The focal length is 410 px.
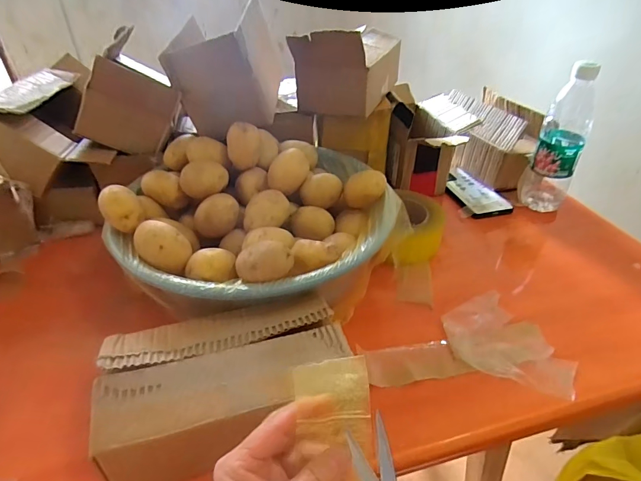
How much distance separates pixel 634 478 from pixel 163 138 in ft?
2.216

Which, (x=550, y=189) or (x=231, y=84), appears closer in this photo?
(x=231, y=84)

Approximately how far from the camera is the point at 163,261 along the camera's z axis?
0.400 m

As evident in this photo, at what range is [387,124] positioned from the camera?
2.101ft

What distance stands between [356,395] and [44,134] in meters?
0.540

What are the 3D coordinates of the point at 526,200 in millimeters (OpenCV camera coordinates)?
(347, -67, 685)

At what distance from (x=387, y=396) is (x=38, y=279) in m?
0.471

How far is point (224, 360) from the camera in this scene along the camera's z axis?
340 mm

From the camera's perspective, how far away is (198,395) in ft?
1.051

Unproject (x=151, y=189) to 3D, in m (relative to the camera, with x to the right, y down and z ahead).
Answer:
(-0.202, -0.061, 0.488)

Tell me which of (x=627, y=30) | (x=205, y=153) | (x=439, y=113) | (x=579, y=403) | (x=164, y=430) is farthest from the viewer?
(x=627, y=30)

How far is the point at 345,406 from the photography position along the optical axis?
0.878 ft

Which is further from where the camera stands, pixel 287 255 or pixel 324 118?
pixel 324 118

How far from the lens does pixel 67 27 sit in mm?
1796

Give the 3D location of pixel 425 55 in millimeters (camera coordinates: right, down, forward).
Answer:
(451, -797, 1758)

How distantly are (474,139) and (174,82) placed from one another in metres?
0.501

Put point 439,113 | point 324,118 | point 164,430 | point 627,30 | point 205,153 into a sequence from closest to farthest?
point 164,430 < point 205,153 < point 324,118 < point 439,113 < point 627,30

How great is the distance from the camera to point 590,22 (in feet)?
3.577

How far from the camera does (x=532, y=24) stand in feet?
4.201

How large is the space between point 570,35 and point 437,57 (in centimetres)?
61.3

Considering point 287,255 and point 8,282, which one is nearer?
point 287,255

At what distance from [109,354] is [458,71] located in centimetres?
165.4

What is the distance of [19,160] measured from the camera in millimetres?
535
